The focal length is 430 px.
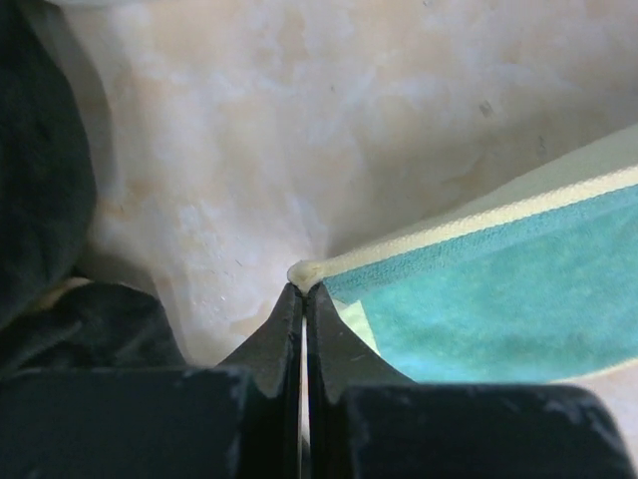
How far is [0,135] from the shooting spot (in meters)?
0.164

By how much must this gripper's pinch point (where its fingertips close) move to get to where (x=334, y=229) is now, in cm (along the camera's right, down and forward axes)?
(1.3, -2.5, 10.0)

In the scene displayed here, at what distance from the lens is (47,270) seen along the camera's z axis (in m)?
0.188

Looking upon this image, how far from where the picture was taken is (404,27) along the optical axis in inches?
8.76

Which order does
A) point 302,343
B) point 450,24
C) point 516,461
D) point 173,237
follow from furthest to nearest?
point 173,237 → point 450,24 → point 302,343 → point 516,461

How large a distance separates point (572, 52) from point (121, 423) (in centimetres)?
26.7

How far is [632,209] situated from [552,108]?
71 mm

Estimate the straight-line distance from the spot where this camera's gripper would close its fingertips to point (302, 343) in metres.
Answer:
0.051

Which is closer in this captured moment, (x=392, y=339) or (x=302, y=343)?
(x=302, y=343)

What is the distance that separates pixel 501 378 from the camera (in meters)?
0.268

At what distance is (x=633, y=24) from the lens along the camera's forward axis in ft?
0.727

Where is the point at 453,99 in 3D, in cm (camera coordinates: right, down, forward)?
(7.1, -7.5, 23.1)

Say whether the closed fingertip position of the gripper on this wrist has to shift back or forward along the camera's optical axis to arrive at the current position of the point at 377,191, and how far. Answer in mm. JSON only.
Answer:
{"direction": "forward", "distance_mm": 94}

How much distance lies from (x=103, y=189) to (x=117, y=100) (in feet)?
0.166

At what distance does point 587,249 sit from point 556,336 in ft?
0.183

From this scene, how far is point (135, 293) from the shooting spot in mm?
228

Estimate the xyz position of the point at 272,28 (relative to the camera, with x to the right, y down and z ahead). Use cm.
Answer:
(-2.4, -11.0, 22.3)

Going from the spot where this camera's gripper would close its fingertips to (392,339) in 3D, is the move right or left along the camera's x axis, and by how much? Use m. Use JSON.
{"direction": "right", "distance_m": 0.049}

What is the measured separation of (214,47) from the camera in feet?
0.739

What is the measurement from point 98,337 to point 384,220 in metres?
0.163

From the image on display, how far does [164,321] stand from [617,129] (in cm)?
26.8

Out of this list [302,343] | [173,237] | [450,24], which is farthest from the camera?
[173,237]

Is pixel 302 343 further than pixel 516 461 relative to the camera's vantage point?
Yes

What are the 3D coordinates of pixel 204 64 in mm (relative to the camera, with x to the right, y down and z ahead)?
(-61, -93, 227)

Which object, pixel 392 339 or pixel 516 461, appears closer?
pixel 516 461

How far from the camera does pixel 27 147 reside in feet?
0.570

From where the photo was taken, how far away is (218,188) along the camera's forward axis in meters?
0.243
